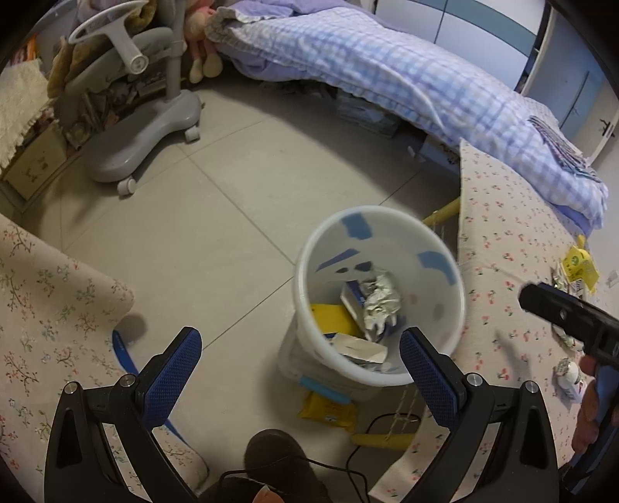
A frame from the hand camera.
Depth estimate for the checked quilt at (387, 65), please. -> That's 17.7 in.
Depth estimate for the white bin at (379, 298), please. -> That's 11.9 in.
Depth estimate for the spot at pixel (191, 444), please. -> That's 13.7 in.
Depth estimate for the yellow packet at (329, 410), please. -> That's 15.3 in.
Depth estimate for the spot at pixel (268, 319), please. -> That's 19.4 in.
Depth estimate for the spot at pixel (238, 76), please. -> That's 41.9 in.
